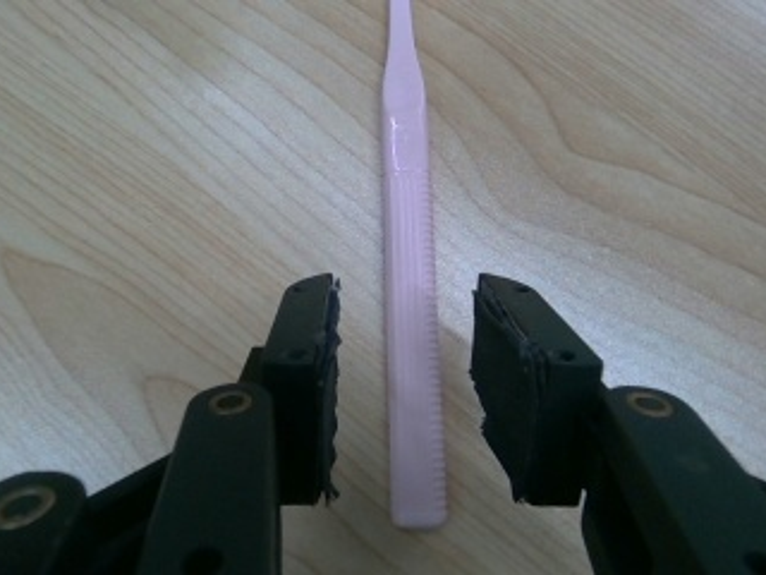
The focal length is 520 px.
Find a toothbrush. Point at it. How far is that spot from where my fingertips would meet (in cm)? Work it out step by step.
Where the fingertips would meet: pixel (401, 317), depth ≈ 11.2 cm
Toothbrush: pixel (412, 319), depth ≈ 13.2 cm
Forward = object depth − fingertip depth = 13.2 − 11.2 = 2.0 cm
Right of the fingertips ≈ 0.4 cm
Down from the fingertips ≈ 0.2 cm
Distance = √(forward² + right² + down²) = √(2.0² + 0.4² + 0.2²) = 2.0 cm
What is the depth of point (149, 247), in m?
0.143
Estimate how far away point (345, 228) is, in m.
0.140
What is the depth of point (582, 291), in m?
0.132
